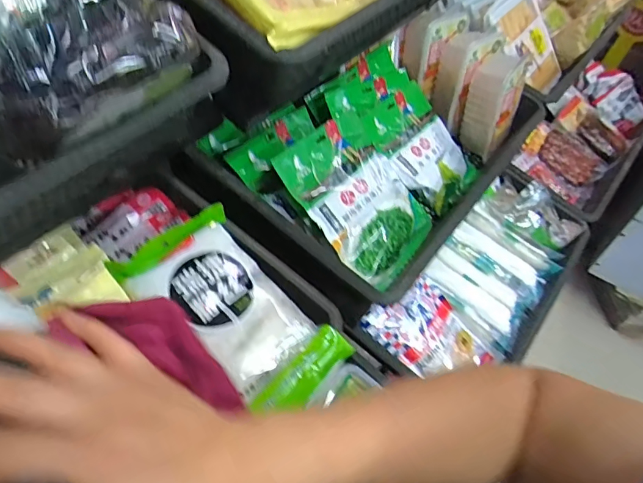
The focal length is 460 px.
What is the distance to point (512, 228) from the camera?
100.8 centimetres

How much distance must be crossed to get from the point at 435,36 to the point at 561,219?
0.512 meters

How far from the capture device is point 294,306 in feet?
1.816

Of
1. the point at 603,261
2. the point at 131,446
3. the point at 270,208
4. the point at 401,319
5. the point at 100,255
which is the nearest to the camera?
the point at 131,446

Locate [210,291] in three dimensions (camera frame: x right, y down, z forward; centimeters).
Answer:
(-12.2, 5.5, 51.6)

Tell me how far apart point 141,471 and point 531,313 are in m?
0.881

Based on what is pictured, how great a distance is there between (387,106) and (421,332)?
40.8 centimetres

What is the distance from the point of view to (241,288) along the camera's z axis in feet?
1.731

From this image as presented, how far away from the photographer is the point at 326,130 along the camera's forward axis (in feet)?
2.189

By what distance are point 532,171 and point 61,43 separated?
1.126m

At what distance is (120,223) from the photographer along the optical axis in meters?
0.629

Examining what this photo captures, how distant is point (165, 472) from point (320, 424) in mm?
87

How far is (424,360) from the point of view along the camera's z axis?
827 millimetres

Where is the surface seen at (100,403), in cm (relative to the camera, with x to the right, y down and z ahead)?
(-10.3, 7.6, 21.9)

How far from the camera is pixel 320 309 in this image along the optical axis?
0.578m

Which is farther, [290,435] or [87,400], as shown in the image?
[290,435]

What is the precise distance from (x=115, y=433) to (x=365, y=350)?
0.611 meters

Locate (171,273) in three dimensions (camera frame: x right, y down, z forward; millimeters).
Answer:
(-167, 36, 519)

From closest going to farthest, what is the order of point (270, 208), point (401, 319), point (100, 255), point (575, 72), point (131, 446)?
point (131, 446) → point (100, 255) → point (270, 208) → point (401, 319) → point (575, 72)

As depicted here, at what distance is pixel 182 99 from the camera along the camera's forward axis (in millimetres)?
437

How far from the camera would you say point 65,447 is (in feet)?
0.648

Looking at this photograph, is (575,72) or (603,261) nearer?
(575,72)

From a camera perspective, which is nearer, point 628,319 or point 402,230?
point 402,230
